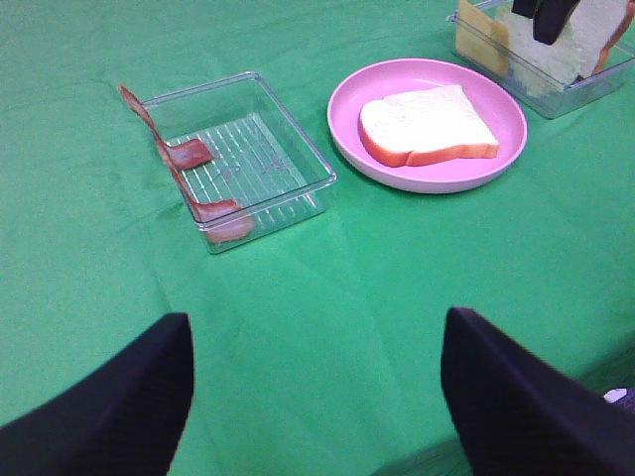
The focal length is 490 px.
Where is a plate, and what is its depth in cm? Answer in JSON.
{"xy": [384, 78], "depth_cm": 59.1}
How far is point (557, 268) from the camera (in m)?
0.437
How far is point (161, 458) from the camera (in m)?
0.099
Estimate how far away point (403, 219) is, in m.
0.471
